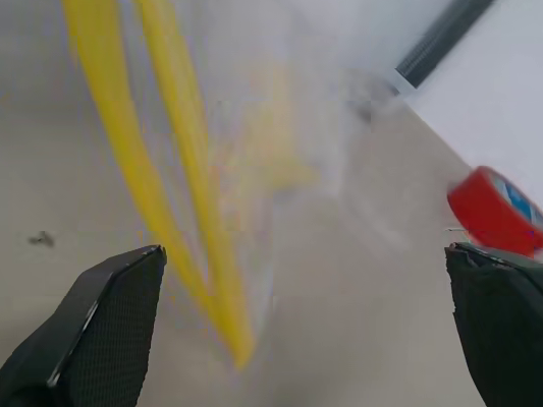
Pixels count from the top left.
camera range to the spot at (x=517, y=329) = 6.9 centimetres
Euclidean the spot at (x=218, y=380)–the spot at (x=487, y=279) = 10.1 centimetres
the spot at (x=364, y=118) z distance from camera = 49.9 centimetres
dist the spot at (x=471, y=262) to the spot at (x=150, y=288) = 7.2 centimetres
nearest pick (the spot at (x=534, y=307), the spot at (x=150, y=288)) = The spot at (x=534, y=307)
